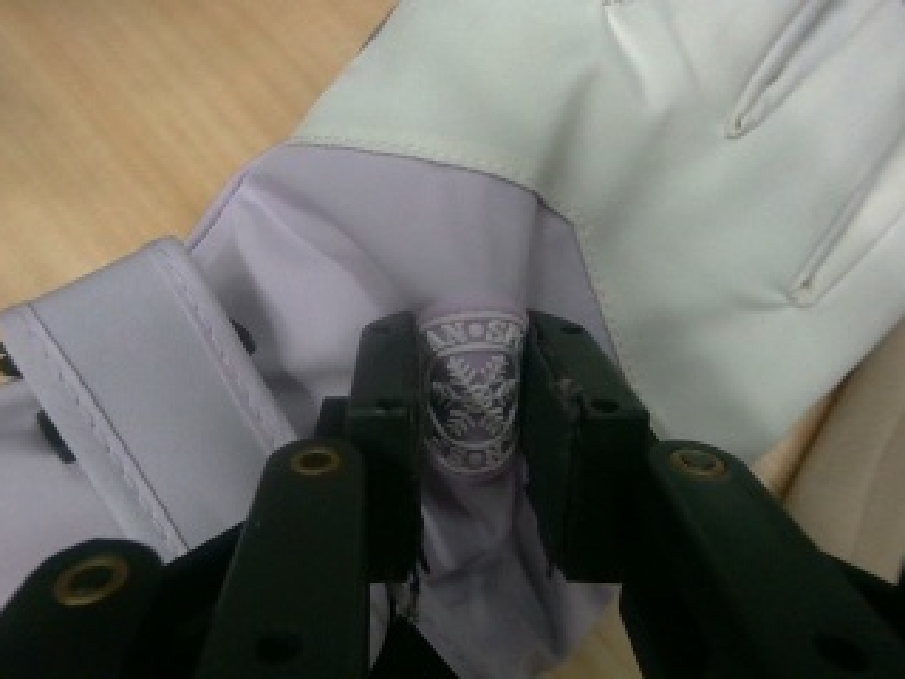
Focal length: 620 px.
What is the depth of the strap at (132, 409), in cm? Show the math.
Physical size ~ 2.9 cm
Endpoints: (72, 446), (240, 345)
Apparent size = sqrt((240 - 72)**2 + (446 - 345)**2) = 196 px
Distance from the camera = focal length * physical size / apparent size = 620 * 2.9 / 196 = 9.2 cm
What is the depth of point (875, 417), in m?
0.15
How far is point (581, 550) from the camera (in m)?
0.08
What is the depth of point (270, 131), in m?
0.17
